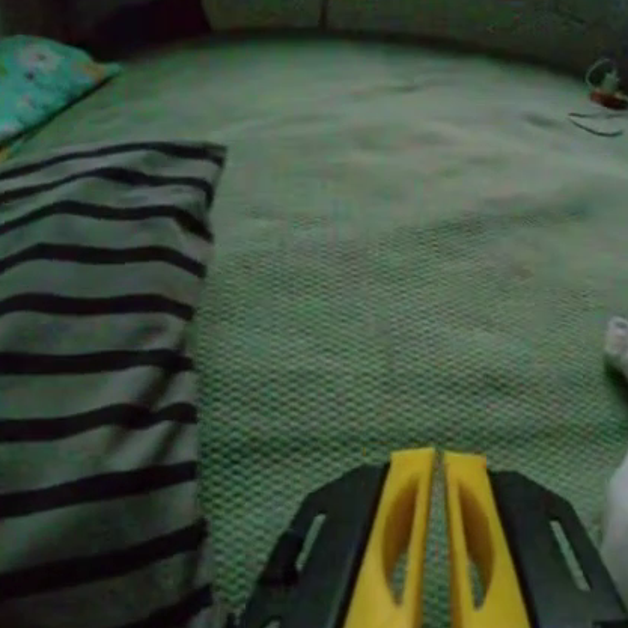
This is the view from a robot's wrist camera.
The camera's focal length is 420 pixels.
What distance separates pixel <521, 407> from pixel <240, 414>?
[A] 38.5 centimetres [B] 20.5 centimetres
Answer: B
Measure pixel <187, 538> to pixel <324, 190>, straight line.
[A] 38.1 centimetres [B] 81.0 centimetres
Answer: A
what is distance between pixel <618, 271> and pixel <434, 146>
[A] 30.5 centimetres [B] 57.2 centimetres
Answer: A
the camera and pixel <521, 407> more than 20 centimetres apart?
[A] Yes [B] No
Answer: A
Give me the difference in range between pixel <493, 101> and pixel <434, 146>, the first being farther.
[A] 23.2 centimetres [B] 47.6 centimetres [C] 11.3 centimetres [D] 98.0 centimetres
Answer: A
Pixel <618, 271> vs pixel <240, 414>, which is nearer the lens?
[A] pixel <618, 271> [B] pixel <240, 414>
Answer: B
